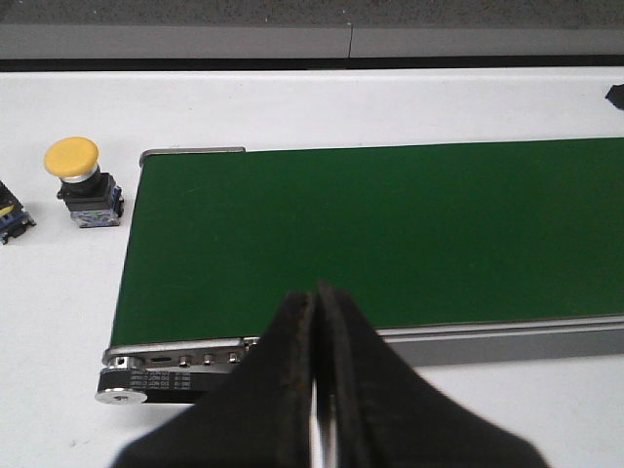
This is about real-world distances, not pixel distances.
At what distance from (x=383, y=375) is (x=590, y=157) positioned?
1.222 ft

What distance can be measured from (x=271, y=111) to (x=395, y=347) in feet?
0.922

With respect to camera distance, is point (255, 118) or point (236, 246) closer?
point (236, 246)

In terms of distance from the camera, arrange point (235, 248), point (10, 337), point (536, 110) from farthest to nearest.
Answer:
point (536, 110) > point (10, 337) > point (235, 248)

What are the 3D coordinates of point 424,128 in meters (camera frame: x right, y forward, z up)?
(0.114, 0.490, 0.086)

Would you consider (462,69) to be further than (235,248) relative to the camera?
Yes

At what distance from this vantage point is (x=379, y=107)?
1.662 ft

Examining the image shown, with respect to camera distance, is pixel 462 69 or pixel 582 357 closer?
pixel 582 357

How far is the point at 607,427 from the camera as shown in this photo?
324 mm

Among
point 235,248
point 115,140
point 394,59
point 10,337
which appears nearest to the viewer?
point 235,248

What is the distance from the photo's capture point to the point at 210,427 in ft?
0.198

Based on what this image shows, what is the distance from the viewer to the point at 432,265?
31.5 centimetres

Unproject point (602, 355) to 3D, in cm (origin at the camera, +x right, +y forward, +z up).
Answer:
(21.4, 35.6, -10.6)

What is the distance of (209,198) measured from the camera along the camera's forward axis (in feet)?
1.128

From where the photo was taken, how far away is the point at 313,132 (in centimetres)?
48.3

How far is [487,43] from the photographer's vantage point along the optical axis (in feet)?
1.741

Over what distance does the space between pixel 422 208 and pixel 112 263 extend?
0.818 ft

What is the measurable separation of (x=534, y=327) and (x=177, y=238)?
0.772 ft

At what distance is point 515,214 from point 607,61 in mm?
343

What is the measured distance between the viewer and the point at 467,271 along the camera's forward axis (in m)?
0.313

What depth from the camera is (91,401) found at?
0.326m

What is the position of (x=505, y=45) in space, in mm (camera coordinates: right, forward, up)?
(214, 535, 185)

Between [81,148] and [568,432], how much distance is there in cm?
39.8
